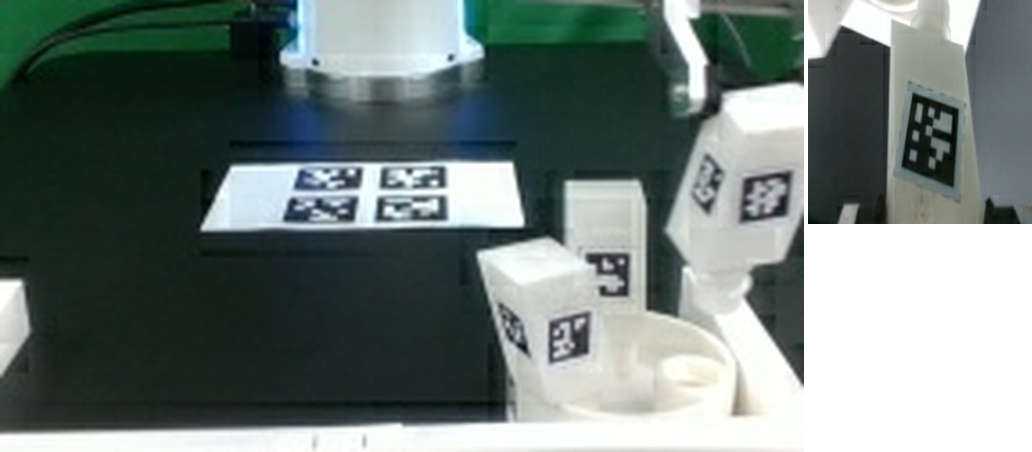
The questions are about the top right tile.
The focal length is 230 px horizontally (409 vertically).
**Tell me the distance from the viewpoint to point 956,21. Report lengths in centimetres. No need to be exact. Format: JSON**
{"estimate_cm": 18}

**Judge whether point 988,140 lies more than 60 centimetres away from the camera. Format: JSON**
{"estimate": false}

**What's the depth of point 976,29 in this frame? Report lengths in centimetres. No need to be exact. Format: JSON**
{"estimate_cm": 22}

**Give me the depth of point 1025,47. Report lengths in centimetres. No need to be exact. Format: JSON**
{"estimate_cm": 22}

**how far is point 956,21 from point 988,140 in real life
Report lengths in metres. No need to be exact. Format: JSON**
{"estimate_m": 0.13}

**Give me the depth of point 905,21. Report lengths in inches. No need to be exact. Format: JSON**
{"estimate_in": 7}

